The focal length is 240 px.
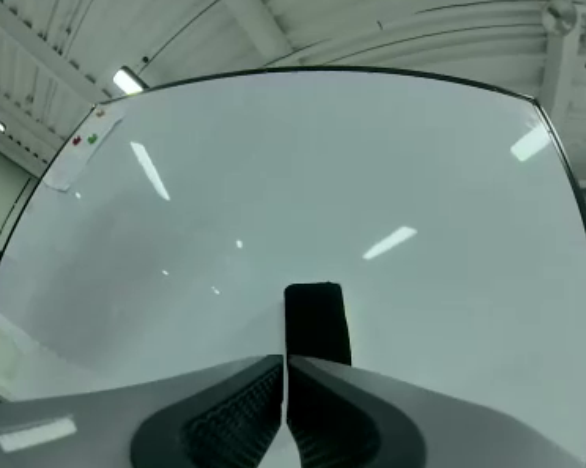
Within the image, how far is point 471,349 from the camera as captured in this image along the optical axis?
17.3 centimetres

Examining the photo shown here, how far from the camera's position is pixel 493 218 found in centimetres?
22.0

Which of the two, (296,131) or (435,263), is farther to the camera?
(296,131)

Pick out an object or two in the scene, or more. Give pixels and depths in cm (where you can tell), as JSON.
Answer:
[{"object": "whiteboard", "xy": [306, 164], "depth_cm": 28.9}, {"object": "black eraser", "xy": [318, 320]}]

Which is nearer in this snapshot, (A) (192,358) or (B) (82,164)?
(A) (192,358)

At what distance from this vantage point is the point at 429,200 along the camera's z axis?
24.2 cm

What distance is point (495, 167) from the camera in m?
0.245

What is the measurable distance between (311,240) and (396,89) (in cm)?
28.9

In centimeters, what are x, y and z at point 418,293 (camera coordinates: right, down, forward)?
(11.8, 5.5, 20.4)

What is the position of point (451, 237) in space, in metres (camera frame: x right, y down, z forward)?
(0.164, 0.002, 0.221)

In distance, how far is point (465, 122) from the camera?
0.283 metres

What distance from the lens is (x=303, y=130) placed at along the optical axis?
31.6 centimetres

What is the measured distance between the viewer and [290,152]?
11.89 inches

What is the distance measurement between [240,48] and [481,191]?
170.8 centimetres

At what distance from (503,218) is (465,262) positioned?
8.0 cm

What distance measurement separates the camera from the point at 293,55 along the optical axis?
1131 millimetres

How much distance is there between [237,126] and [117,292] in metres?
0.287

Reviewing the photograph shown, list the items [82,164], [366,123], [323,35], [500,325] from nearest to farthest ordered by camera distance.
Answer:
[500,325] → [366,123] → [82,164] → [323,35]
